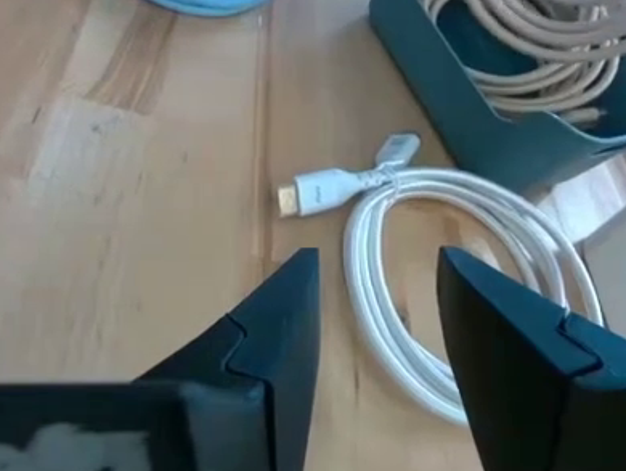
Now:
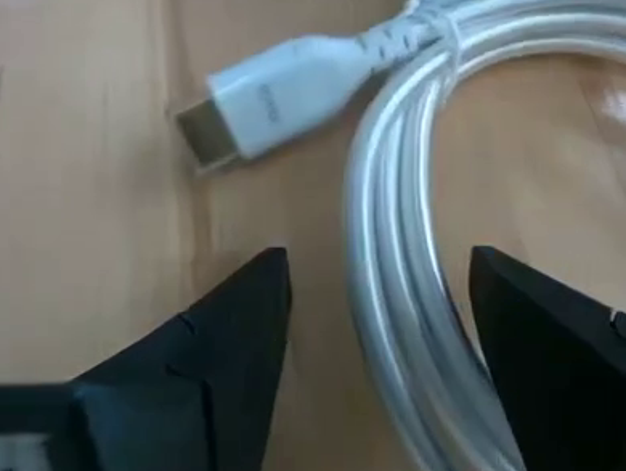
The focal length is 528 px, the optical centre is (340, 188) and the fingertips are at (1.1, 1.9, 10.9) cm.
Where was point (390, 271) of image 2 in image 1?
[366, 284]
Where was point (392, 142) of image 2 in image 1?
[366, 222]
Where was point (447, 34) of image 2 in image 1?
[394, 181]
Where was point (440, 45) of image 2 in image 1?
[391, 185]
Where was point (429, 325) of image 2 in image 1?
[387, 320]
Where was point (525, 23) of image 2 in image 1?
[428, 183]
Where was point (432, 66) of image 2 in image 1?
[386, 193]
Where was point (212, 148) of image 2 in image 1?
[289, 208]
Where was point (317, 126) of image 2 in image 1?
[333, 208]
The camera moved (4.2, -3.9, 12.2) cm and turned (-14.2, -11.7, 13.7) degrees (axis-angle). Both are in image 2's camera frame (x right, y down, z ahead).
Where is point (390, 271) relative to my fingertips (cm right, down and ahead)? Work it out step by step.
Same point in image 1: (366, 284)
Lens distortion: small
Without the rotation = (366, 284) rotated by (14.2, 11.7, -13.7) degrees = (482, 132)
Disparity in y = 132 - 271 = -139 px
Pixels from centre = 132 - 188 = -56 px
Depth = (focal length × move down - pixels from centre × move ahead) / disparity = (528 × (-3.9) - (-56) × 12.2) / (-139) = (-2059.2 - (-683.2)) / (-139) = -1376 / (-139) = 9.9 cm
Right of the camera = (x - centre x) × depth / focal length = (390 - 340) × 9.9 / 528 = 0.9 cm
Down from the camera = (y - centre y) × depth / focal length = (271 - 188) × 9.9 / 528 = 1.6 cm
From the fingertips = (right, down, depth) - fingertips = (0.9, 1.6, 9.9) - (1.1, 1.9, 10.9) = (-0.2, -0.3, -1.0) cm
Between the fingers? yes
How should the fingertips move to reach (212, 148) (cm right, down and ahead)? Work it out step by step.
Same point in image 1: (289, 208)
Lens distortion: small
Without the rotation = (289, 208) rotated by (14.2, 11.7, -13.7) degrees = (387, 75)
Disparity in x = 387 - 212 = 175 px
Pixels from centre = 387 - 340 = 47 px
Depth = (focal length × move right - pixels from centre × move ahead) / disparity = (528 × 4.2 - 47 × 12.2) / 175 = (2217.6 - 573.4) / 175 = 1644.2 / 175 = 9.4 cm
Right of the camera = (x - centre x) × depth / focal length = (212 - 340) × 9.4 / 528 = -2.3 cm
Down from the camera = (y - centre y) × depth / focal length = (148 - 188) × 9.4 / 528 = -0.7 cm
From the fingertips = (right, down, depth) - fingertips = (-2.3, -0.7, 9.4) - (1.1, 1.9, 10.9) = (-3.4, -2.6, -1.5) cm
Between the fingers? no
